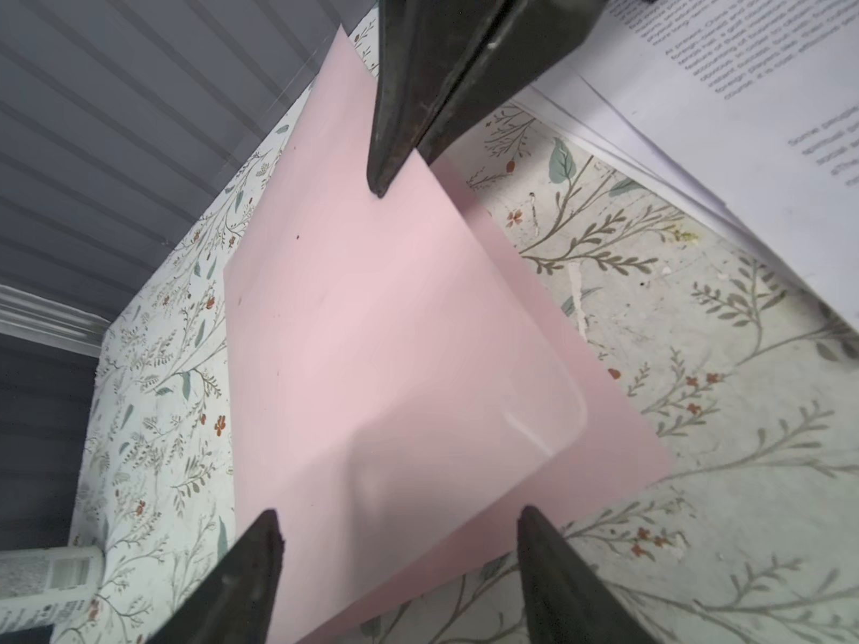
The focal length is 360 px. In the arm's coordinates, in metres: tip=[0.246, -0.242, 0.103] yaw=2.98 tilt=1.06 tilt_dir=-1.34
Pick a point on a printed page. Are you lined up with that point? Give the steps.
Printed page: pixel (767, 90)
Spot straight below the gripper: (509, 526)
Gap right in the image ≈ 0.143 m
Gap up in the image ≈ 0.159 m
Image right, in the arm's axes = (cos(yaw), sin(yaw)) = (cos(2.98), sin(2.98)) = (-0.987, 0.161)
Image up, in the arm's axes = (-sin(yaw), cos(yaw)) = (-0.161, -0.987)
Move = gap right · image right + gap up · image up = 0.143 · (-0.987, 0.161) + 0.159 · (-0.161, -0.987) = (-0.167, -0.134) m
Target = tip + move = (0.246, -0.242) + (-0.167, -0.134) = (0.079, -0.376) m
Length of the move = √((-0.167)² + (-0.134)²) = 0.214 m
Lined up (within 0.02 m)? 0.214 ≥ 0.02, so no
